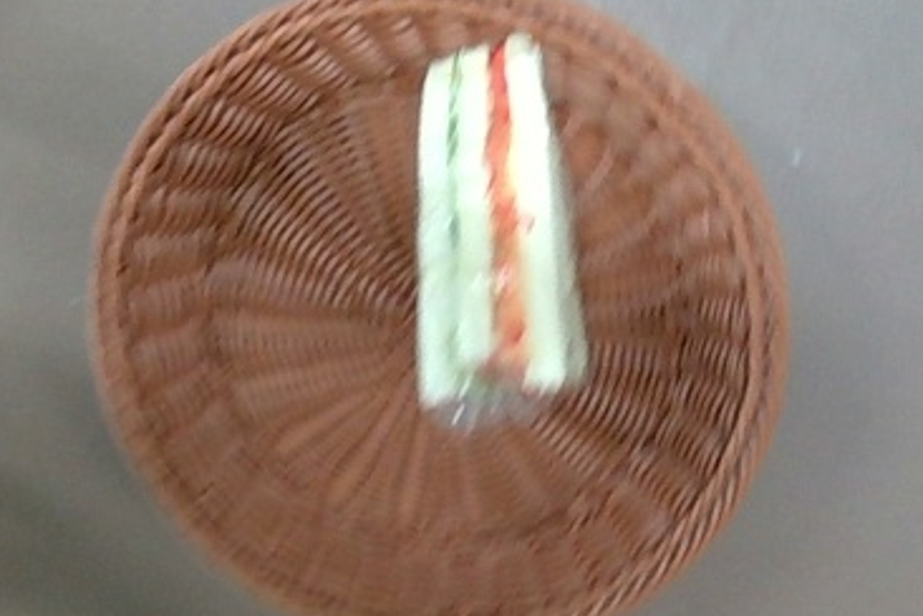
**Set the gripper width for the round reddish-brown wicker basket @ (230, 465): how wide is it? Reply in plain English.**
The true width of the round reddish-brown wicker basket @ (230, 465) is 289mm.

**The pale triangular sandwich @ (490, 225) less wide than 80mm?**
yep

